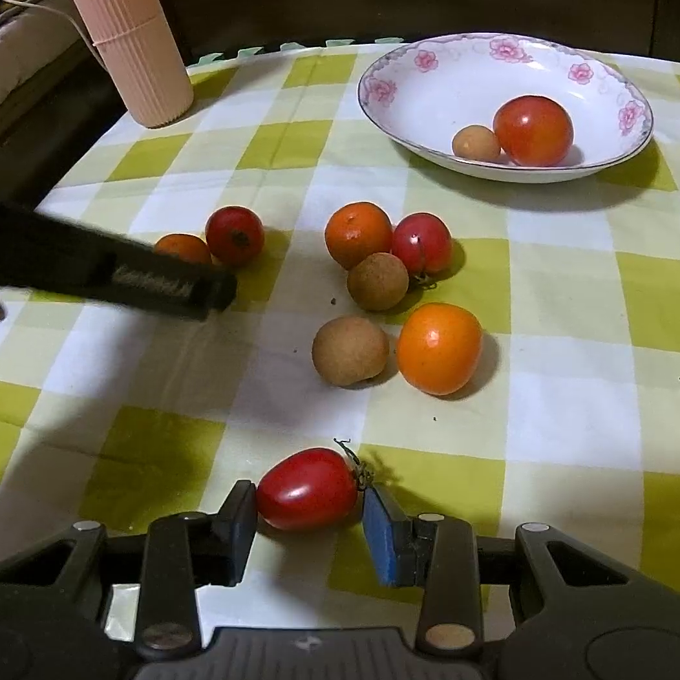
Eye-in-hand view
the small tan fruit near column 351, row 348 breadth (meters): 0.03
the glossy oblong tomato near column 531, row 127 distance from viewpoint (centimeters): 20
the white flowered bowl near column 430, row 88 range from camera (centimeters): 27
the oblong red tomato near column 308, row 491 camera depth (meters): 0.13
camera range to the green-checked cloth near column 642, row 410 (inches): 6
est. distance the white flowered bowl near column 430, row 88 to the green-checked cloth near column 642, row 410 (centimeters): 24
